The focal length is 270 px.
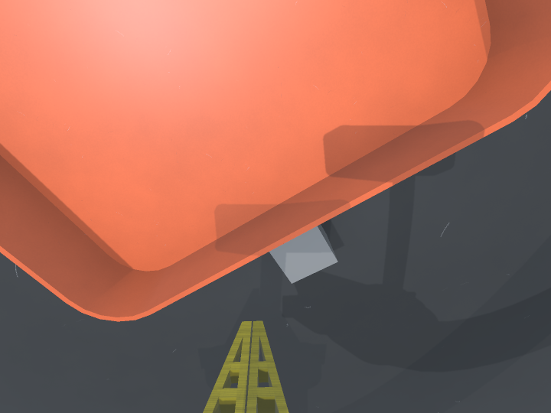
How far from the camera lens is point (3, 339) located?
8.95 inches

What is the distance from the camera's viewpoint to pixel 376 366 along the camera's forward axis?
262mm

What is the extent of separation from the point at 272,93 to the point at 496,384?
370 mm

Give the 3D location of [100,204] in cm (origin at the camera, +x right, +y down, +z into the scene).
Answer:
(-11.5, -0.1, 17.6)

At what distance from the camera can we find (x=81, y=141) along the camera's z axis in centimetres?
15.9

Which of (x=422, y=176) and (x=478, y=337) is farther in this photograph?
(x=478, y=337)

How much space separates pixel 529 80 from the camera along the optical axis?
0.12 metres

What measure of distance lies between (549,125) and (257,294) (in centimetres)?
23.1

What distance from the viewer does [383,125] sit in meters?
0.16

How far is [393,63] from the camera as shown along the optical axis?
0.485 feet

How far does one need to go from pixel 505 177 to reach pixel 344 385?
0.24 metres

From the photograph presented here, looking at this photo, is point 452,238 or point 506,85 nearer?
point 506,85

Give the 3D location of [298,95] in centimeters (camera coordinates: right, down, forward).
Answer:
(1.3, -6.3, 15.3)

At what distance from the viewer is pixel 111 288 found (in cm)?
17.6

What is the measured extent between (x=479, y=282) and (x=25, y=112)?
1.114ft

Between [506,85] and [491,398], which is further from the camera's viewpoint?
[491,398]

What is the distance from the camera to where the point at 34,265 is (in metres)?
0.15
